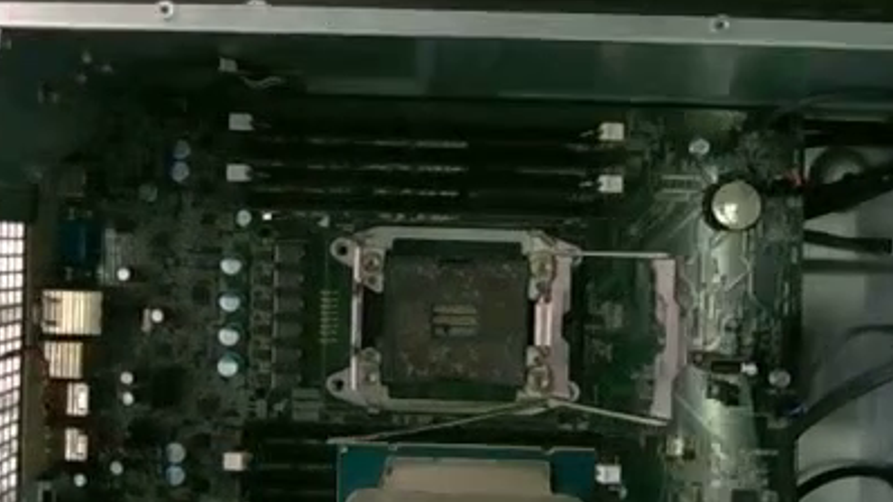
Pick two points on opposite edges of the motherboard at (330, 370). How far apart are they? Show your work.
True size: about 29.6 cm
Endpoints: (48, 370), (788, 370)
Apparent size = 788 - 48 = 740 px
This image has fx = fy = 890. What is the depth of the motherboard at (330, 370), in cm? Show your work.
Distance from the camera = focal length * true size / apparent size = 890 * 29.6 / 740 = 35.6 cm
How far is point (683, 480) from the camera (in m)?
0.365
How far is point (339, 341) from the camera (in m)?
0.367
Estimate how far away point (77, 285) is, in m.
0.354
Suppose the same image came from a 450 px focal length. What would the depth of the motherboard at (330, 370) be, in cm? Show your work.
Distance from the camera = focal length * true size / apparent size = 450 * 29.6 / 740 = 18.0 cm
